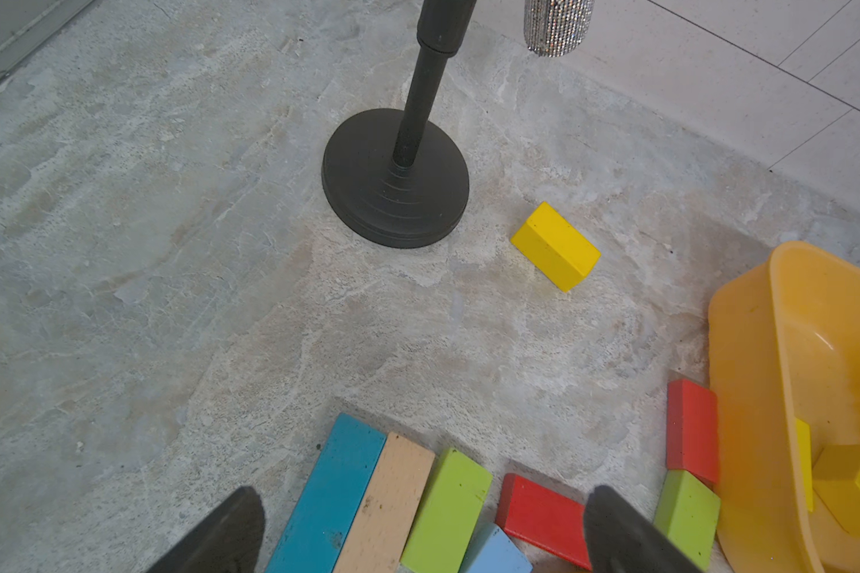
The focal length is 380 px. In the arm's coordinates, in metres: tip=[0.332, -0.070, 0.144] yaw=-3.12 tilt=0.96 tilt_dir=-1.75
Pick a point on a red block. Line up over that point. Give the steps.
Red block: pixel (539, 515)
Where the gripper would land: (364, 490)
Error right in the image ≈ 0.097 m
Error up in the image ≈ -0.012 m
Image right, in the arm's axes = (cos(yaw), sin(yaw)) = (cos(-3.12), sin(-3.12)) = (-1.000, -0.022)
Image up, in the arm's axes = (-sin(yaw), cos(yaw)) = (0.022, -1.000)
Move = error right · image right + error up · image up = 0.097 · (-1.000, -0.022) + (-0.012) · (0.022, -1.000) = (-0.097, 0.010) m
Target = tip + move = (0.332, -0.070) + (-0.097, 0.010) = (0.235, -0.060) m
Distance to move = √((-0.097)² + 0.010²) = 0.098 m
Lined up already (within 0.02 m)? 0.098 ≥ 0.02, so no
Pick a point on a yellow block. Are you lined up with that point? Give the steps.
Yellow block: pixel (546, 238)
Where the gripper would land: (364, 490)
Error right in the image ≈ 0.116 m
Error up in the image ≈ 0.148 m
Image right, in the arm's axes = (cos(yaw), sin(yaw)) = (cos(-3.12), sin(-3.12)) = (-1.000, -0.022)
Image up, in the arm's axes = (-sin(yaw), cos(yaw)) = (0.022, -1.000)
Move = error right · image right + error up · image up = 0.116 · (-1.000, -0.022) + 0.148 · (0.022, -1.000) = (-0.113, -0.151) m
Target = tip + move = (0.332, -0.070) + (-0.113, -0.151) = (0.219, -0.221) m
Distance to move = √((-0.113)² + (-0.151)²) = 0.189 m
Lined up (within 0.02 m)? 0.189 ≥ 0.02, so no
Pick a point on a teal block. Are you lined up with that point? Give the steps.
Teal block: pixel (309, 546)
Where the gripper would land: (364, 490)
Error right in the image ≈ -0.024 m
Error up in the image ≈ -0.021 m
Image right, in the arm's axes = (cos(yaw), sin(yaw)) = (cos(-3.12), sin(-3.12)) = (-1.000, -0.022)
Image up, in the arm's axes = (-sin(yaw), cos(yaw)) = (0.022, -1.000)
Move = error right · image right + error up · image up = -0.024 · (-1.000, -0.022) + (-0.021) · (0.022, -1.000) = (0.024, 0.022) m
Target = tip + move = (0.332, -0.070) + (0.024, 0.022) = (0.356, -0.048) m
Distance to move = √(0.024² + 0.022²) = 0.033 m
Lined up (within 0.02 m)? 0.033 ≥ 0.02, so no
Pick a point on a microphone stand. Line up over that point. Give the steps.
Microphone stand: pixel (393, 162)
Where the gripper would land: (364, 490)
Error right in the image ≈ 0.005 m
Error up in the image ≈ 0.194 m
Image right, in the arm's axes = (cos(yaw), sin(yaw)) = (cos(-3.12), sin(-3.12)) = (-1.000, -0.022)
Image up, in the arm's axes = (-sin(yaw), cos(yaw)) = (0.022, -1.000)
Move = error right · image right + error up · image up = 0.005 · (-1.000, -0.022) + 0.194 · (0.022, -1.000) = (-0.001, -0.194) m
Target = tip + move = (0.332, -0.070) + (-0.001, -0.194) = (0.331, -0.264) m
Distance to move = √((-0.001)² + (-0.194)²) = 0.194 m
Lined up already (within 0.02 m)? 0.194 ≥ 0.02, so no
